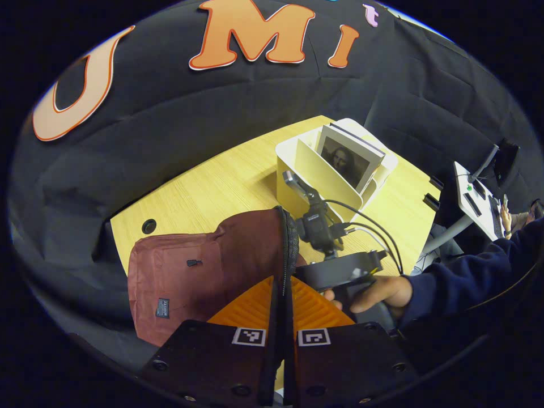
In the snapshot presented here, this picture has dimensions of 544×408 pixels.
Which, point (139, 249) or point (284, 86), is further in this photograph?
point (284, 86)

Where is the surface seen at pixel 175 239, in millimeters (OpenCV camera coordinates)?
(-216, 90, 360)

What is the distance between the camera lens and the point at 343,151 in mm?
393

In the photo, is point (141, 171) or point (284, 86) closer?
point (141, 171)

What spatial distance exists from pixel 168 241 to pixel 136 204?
0.306 m

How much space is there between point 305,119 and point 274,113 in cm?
26.8

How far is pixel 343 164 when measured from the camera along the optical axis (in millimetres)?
420

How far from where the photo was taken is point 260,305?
96mm

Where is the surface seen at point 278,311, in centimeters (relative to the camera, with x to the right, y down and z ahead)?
(0.3, 7.4, 9.2)

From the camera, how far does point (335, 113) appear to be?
95.1 cm

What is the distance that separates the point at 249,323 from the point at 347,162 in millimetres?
427

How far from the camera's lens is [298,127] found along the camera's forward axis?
810 mm

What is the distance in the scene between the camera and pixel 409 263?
420 mm

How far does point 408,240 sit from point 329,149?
1.406 ft

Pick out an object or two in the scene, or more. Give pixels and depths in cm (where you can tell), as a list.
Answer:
- wooden desk (221, 181): 58.4 cm
- portrait-covered book (349, 159): 39.4 cm
- cream bookshelf (312, 175)
- maroon schoolbag (199, 272): 33.1 cm

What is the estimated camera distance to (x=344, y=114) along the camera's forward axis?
1.009 meters

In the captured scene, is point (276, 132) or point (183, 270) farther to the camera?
point (276, 132)

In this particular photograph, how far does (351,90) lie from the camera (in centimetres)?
80.1
